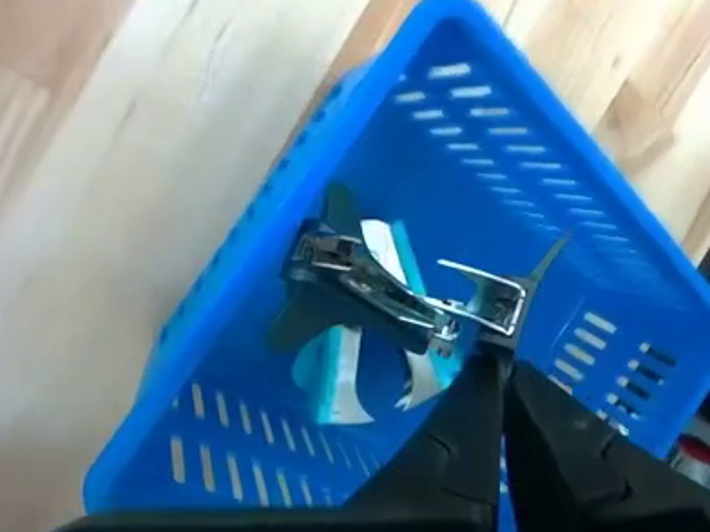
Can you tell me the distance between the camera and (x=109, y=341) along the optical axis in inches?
8.05

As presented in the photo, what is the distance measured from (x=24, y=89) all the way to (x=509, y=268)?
0.162 meters

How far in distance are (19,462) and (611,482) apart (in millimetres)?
203

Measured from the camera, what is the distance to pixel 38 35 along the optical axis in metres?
0.169

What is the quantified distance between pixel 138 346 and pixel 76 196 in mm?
54

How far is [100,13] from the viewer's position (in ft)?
0.566

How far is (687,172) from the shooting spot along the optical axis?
290 mm

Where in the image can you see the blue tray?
[623, 295]

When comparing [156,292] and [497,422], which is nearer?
[497,422]

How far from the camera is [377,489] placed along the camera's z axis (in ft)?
0.202

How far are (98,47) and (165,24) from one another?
0.019 meters

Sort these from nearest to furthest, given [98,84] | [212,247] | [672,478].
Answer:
1. [672,478]
2. [98,84]
3. [212,247]

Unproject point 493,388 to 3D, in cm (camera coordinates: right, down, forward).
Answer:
(2.2, 1.9, 8.9)

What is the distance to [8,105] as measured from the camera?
0.172m

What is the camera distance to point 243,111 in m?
0.198

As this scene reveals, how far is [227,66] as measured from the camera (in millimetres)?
191

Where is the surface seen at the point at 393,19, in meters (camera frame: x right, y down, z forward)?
(0.014, -0.087, 0.209)

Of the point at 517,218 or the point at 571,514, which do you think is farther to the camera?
the point at 517,218
